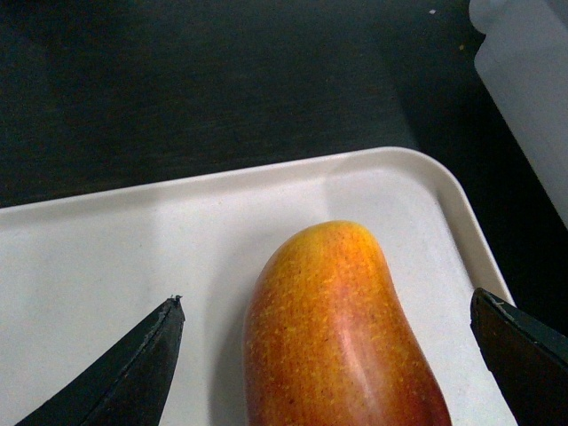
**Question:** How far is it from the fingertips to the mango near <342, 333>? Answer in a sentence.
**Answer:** From the fingertips, the distance to the mango near <342, 333> comes to 1 cm.

